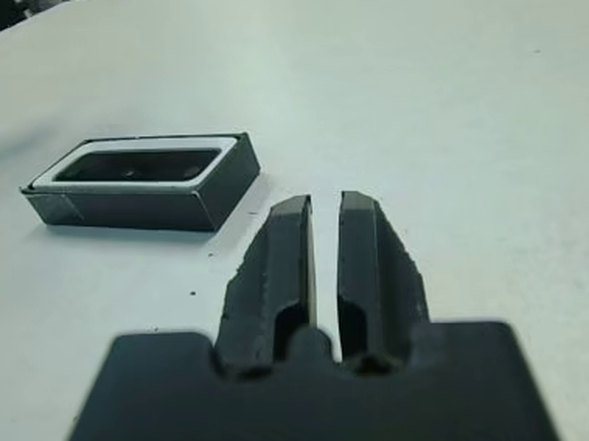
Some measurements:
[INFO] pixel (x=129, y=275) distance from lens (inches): 7.7
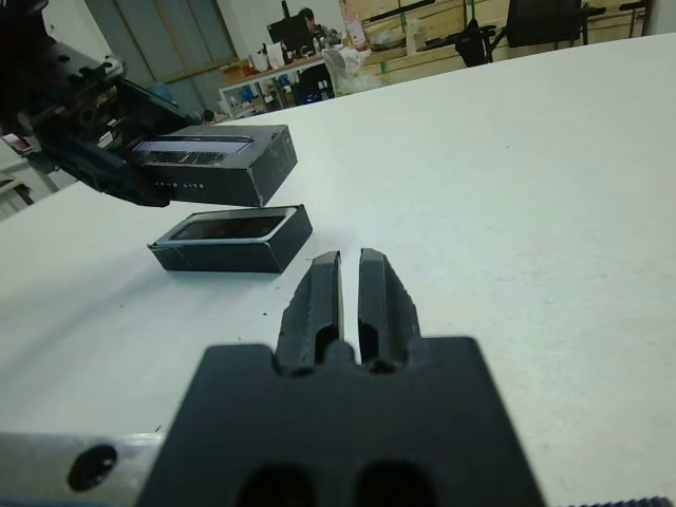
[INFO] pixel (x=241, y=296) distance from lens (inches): 7.2
